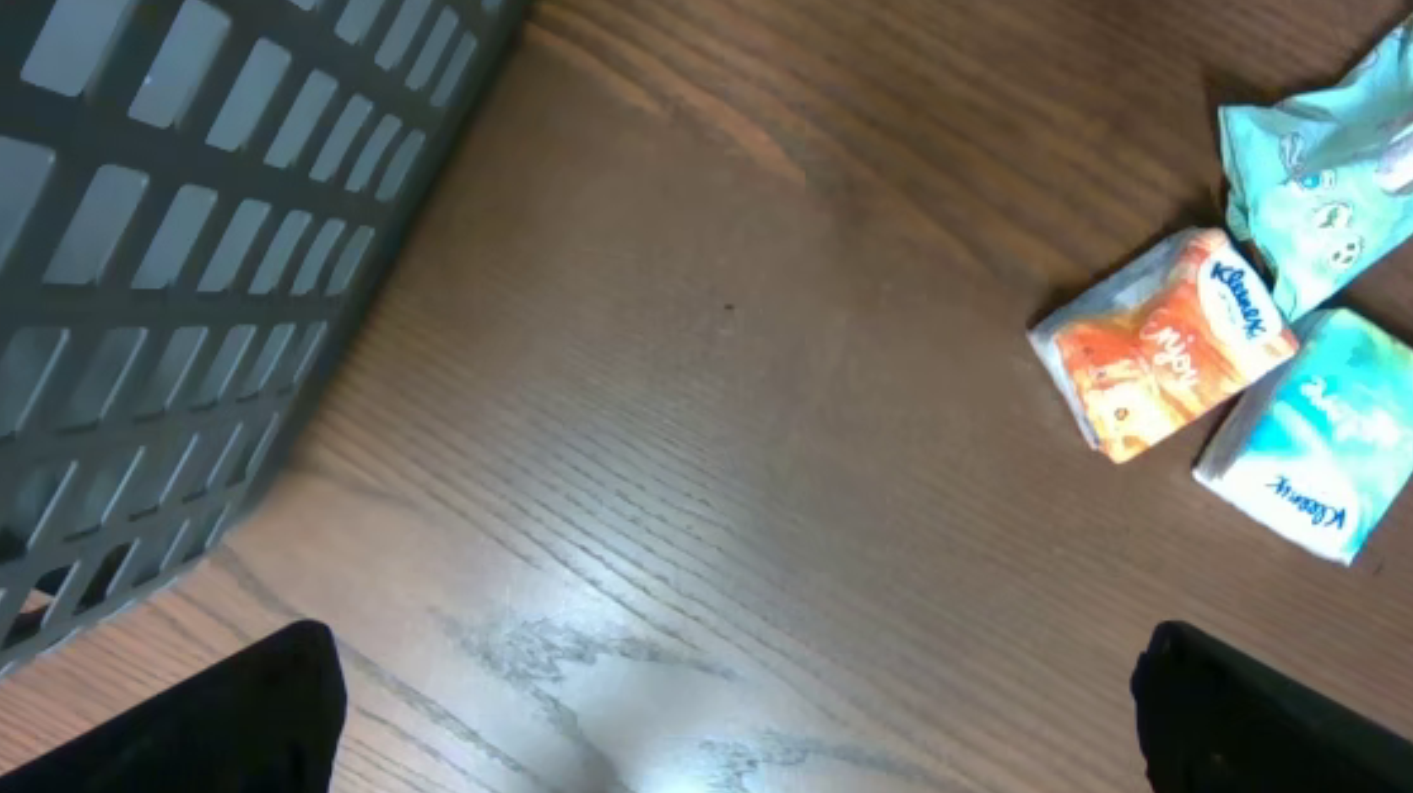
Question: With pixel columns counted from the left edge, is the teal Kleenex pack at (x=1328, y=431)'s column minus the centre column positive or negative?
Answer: positive

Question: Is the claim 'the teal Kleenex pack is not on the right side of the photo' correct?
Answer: no

